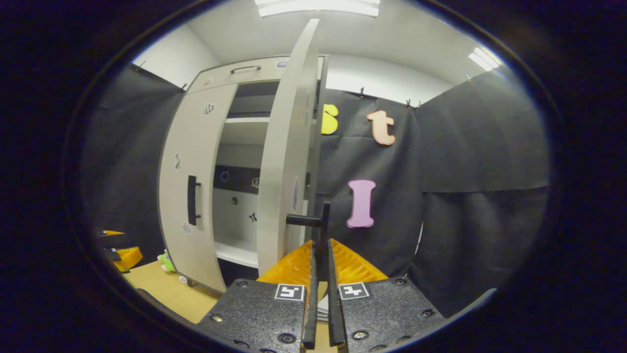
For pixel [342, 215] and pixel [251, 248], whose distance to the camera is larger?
Pixel [342, 215]
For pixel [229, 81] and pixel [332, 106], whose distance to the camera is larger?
Pixel [332, 106]
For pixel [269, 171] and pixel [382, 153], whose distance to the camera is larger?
Pixel [382, 153]
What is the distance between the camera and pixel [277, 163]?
Around 9.7 centimeters
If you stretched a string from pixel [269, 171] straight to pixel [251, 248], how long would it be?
Around 54.4 centimeters
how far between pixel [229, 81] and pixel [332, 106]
Around 68.1 centimeters
